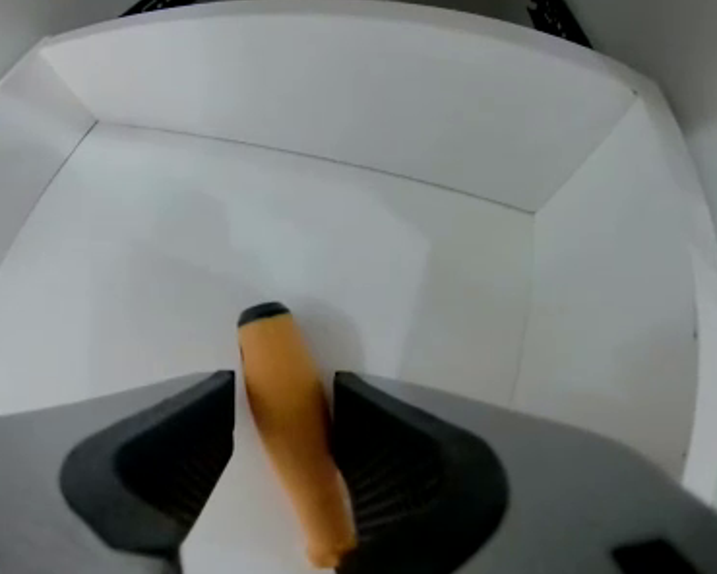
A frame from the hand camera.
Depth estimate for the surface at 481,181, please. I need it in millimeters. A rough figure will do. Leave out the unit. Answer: 129
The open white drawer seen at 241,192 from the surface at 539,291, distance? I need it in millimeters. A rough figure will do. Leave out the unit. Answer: 151
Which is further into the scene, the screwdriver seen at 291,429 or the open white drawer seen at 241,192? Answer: open white drawer
